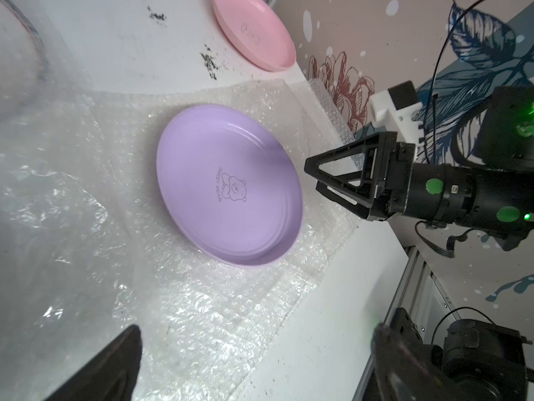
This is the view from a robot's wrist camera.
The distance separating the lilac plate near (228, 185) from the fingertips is 0.218 meters.
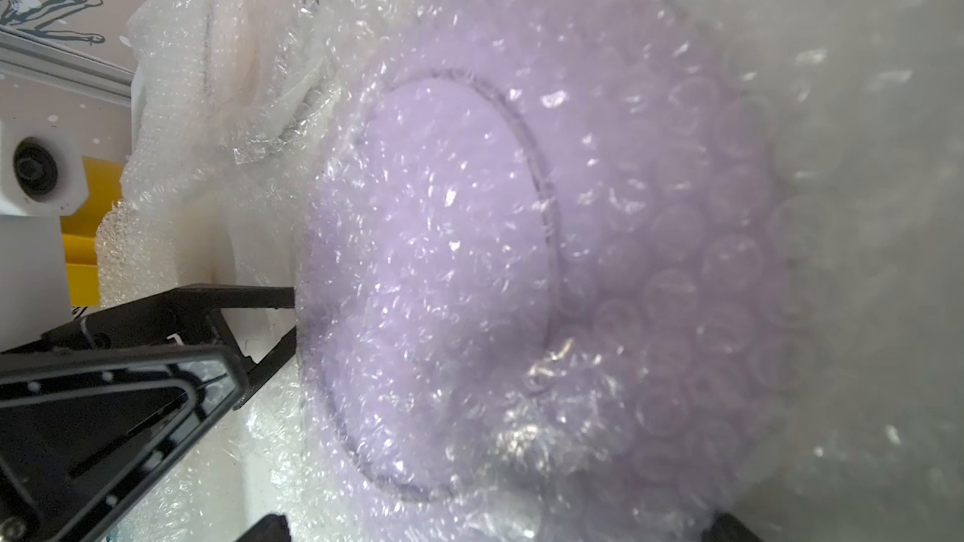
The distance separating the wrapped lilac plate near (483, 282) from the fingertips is 0.057 meters.
